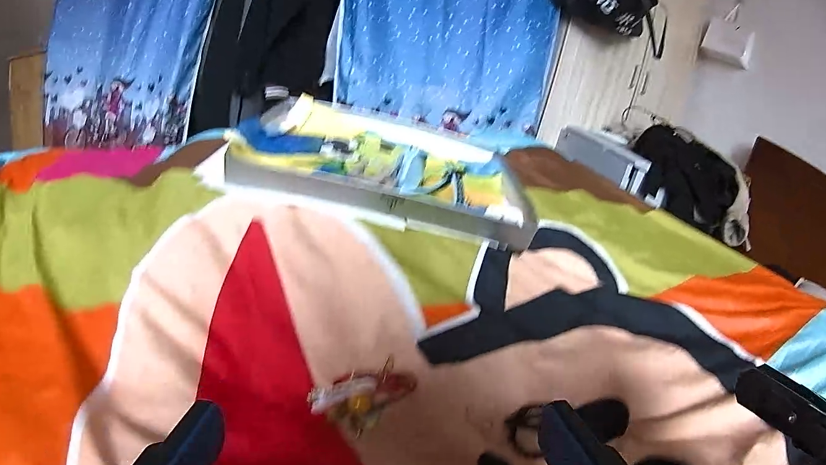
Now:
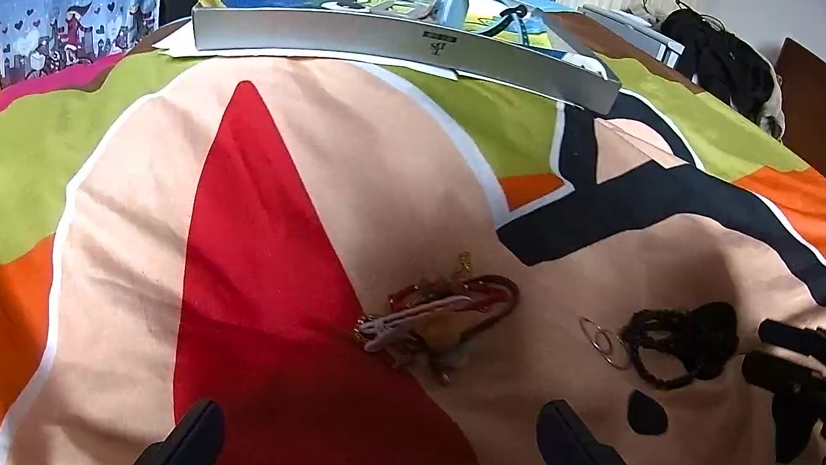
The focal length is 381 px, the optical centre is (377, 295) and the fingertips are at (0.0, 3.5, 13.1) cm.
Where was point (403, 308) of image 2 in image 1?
[340, 387]
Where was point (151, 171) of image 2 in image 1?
[189, 275]
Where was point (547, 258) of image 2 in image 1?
[449, 361]
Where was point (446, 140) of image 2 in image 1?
[386, 279]
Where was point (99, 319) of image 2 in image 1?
[147, 362]
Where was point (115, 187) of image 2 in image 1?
[164, 280]
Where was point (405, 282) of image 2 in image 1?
[345, 371]
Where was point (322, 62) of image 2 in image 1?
[309, 212]
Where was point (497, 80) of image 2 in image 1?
[436, 229]
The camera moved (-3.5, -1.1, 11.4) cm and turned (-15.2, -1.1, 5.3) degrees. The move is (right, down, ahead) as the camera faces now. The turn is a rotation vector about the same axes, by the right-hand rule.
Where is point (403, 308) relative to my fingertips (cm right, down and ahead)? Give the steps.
In image 1: (340, 387)
Lens distortion: small
With the camera's turn undone = (340, 387) rotated by (15.2, 1.1, -5.3) degrees = (352, 287)
Disparity in x = 352 - 403 = -51 px
Pixels from centre = 352 - 377 = -25 px
Depth = (focal length * move right - pixels from centre * move ahead) / disparity = (381 * (-3.5) - (-25) * 11.4) / (-51) = (-1333.5 - (-285)) / (-51) = -1048.5 / (-51) = 20.6 cm
Right of the camera = (x - centre x) * depth / focal length = (403 - 377) * 20.6 / 381 = 1.4 cm
Down from the camera = (y - centre y) * depth / focal length = (308 - 295) * 20.6 / 381 = 0.7 cm
From the fingertips = (right, down, depth) - fingertips = (1.4, 0.7, 20.6) - (0.0, 3.5, 13.1) = (1.4, -2.8, 7.5) cm
Would closing now pinch that exact spot? no
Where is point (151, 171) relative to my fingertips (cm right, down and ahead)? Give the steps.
In image 1: (189, 275)
Lens distortion: too large to triangulate
Depth ≈ 18.1 cm
Right of the camera ≈ -12.9 cm
Down from the camera ≈ -7.0 cm
From the fingertips = (right, down, depth) - fingertips = (-12.9, -7.0, 18.1) - (0.0, 3.5, 13.1) = (-12.9, -10.5, 5.0) cm
Would closing now pinch that exact spot? no
